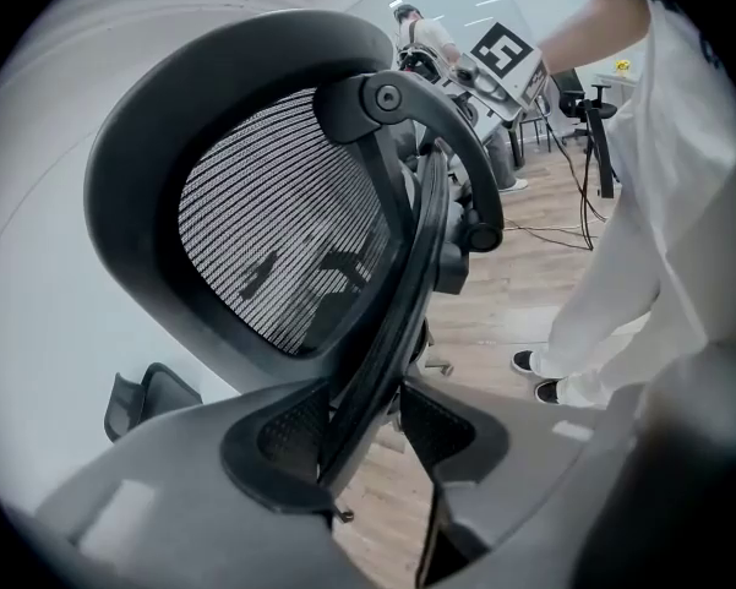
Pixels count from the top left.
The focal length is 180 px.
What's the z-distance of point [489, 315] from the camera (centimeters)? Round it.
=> approximately 86 centimeters
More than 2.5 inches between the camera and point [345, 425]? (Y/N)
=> Y
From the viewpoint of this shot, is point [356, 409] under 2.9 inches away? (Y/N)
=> N
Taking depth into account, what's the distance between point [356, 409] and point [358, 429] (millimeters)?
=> approximately 11 millimeters
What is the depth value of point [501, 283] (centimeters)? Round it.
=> approximately 90 centimeters
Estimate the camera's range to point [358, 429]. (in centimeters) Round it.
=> approximately 9 centimeters
